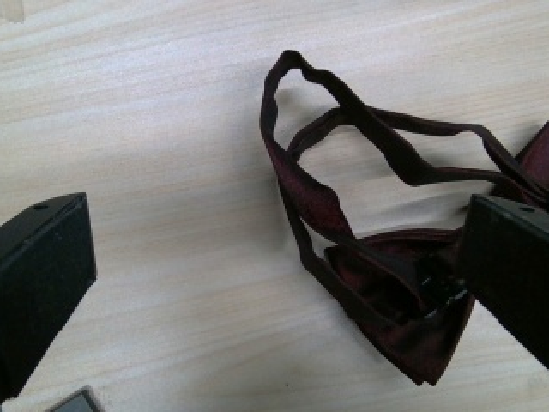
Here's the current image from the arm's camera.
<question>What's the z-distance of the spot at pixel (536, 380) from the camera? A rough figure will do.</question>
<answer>It's roughly 16 cm from the lens.</answer>
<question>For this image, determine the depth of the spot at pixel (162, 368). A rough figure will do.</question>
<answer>Its depth is about 14 cm.</answer>
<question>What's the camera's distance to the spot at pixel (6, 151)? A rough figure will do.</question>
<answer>The camera is 14 cm from the spot at pixel (6, 151).</answer>
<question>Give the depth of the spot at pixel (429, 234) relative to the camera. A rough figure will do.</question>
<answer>It's about 15 cm away.</answer>
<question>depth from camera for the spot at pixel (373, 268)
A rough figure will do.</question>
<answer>About 15 cm from the camera.</answer>
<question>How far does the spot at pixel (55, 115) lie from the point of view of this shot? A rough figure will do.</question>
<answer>Somewhere near 14 cm.</answer>
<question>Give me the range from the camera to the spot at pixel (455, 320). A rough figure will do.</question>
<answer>About 15 cm.</answer>
